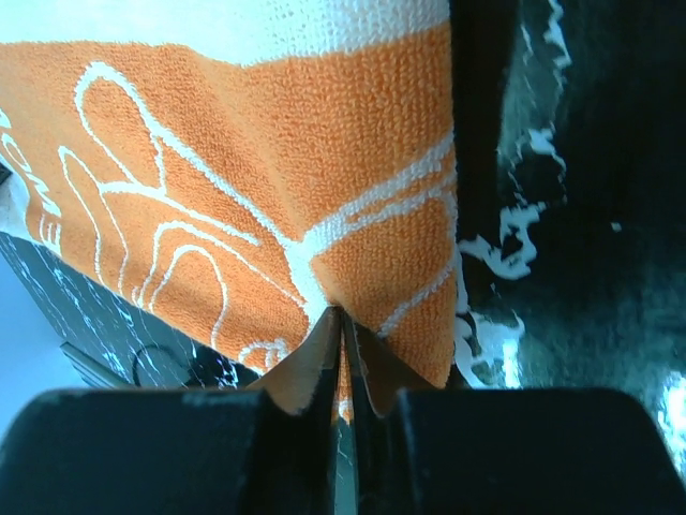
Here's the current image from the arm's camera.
Question: With the spot at (518, 179) as zero, what's the depth of the spot at (459, 270)?
Answer: About 23 mm.

Question: With the spot at (429, 319) as zero, what's the depth of the spot at (451, 364)?
Answer: About 23 mm.

Question: With the spot at (598, 338) as zero, what's the depth of the spot at (113, 318)?
Answer: About 285 mm.

Question: Please tell me the depth of the spot at (371, 355) as seen from the camera.
Answer: About 99 mm.

Question: I want to know how far the spot at (598, 338) is from the spot at (459, 270).
Answer: About 39 mm.

